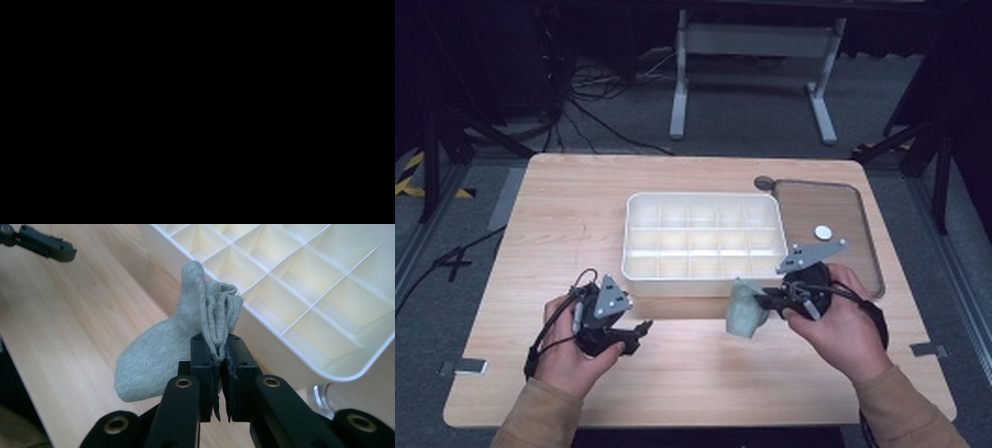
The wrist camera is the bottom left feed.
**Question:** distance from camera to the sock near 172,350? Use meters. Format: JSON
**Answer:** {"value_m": 0.099}

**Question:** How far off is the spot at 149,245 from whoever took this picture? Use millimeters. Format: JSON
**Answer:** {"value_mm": 263}

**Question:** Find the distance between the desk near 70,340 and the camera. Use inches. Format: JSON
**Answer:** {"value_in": 9.6}

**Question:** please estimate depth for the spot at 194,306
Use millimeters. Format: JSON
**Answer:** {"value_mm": 95}

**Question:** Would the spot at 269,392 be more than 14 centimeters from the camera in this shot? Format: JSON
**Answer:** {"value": false}

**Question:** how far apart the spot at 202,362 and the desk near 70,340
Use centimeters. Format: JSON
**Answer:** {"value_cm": 23.2}

